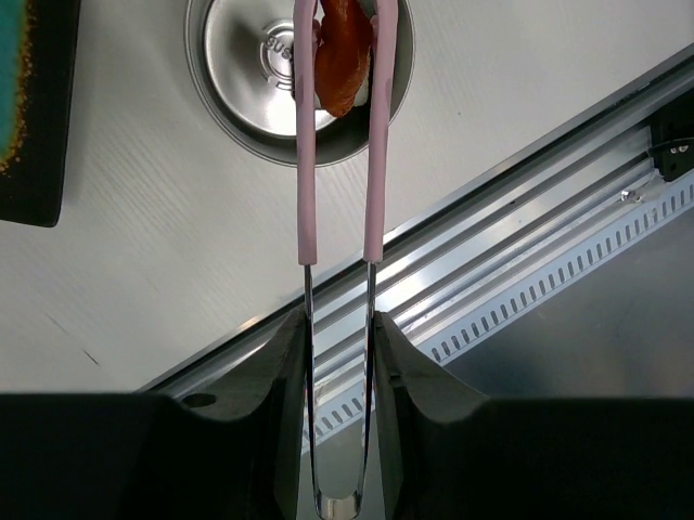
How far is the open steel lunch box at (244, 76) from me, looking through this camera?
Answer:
26 centimeters.
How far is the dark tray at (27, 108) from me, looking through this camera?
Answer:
22 centimeters.
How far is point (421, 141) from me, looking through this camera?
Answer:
31 centimeters.
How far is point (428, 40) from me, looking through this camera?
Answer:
28 centimeters.
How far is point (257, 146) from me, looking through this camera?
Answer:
23 centimeters.
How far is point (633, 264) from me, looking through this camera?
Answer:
43 centimeters.
